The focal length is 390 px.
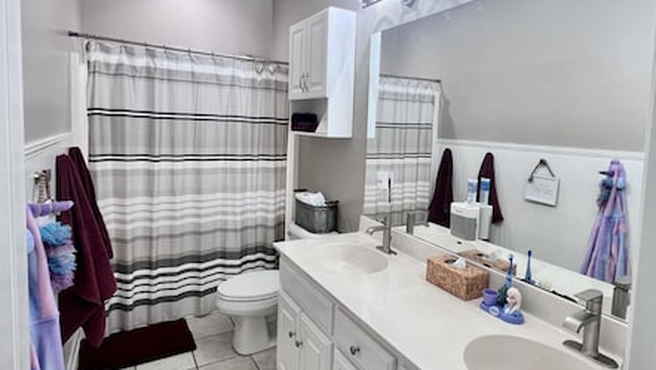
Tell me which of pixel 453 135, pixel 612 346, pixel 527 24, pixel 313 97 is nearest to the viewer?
pixel 612 346

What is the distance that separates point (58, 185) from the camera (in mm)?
1893

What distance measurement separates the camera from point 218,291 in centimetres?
252

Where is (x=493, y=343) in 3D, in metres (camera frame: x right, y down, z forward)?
(0.52, 0.49, 1.20)

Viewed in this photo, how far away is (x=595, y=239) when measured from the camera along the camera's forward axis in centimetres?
117

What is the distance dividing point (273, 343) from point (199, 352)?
1.49 ft

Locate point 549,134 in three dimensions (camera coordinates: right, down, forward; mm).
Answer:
(780, -177, 1292)

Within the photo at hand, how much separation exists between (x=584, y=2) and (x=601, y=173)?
1.80ft

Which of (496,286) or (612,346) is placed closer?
(612,346)

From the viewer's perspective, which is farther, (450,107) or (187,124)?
(187,124)

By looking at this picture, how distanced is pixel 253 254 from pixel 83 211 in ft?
4.47

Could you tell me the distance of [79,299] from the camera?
69.7 inches

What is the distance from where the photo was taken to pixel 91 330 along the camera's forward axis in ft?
6.18

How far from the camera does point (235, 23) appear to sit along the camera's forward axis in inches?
134

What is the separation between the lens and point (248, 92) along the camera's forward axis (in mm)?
2878

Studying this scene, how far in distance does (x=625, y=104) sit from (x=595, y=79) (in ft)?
0.42

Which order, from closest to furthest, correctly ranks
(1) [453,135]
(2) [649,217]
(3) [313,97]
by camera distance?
(2) [649,217] → (1) [453,135] → (3) [313,97]

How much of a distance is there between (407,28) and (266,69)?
1.33 m

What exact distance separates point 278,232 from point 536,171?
2.20 meters

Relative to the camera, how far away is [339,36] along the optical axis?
2.21 m

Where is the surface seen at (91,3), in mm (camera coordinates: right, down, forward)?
(-1724, -1340, 2955)

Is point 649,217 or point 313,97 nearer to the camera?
point 649,217

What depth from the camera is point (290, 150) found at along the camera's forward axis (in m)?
3.06
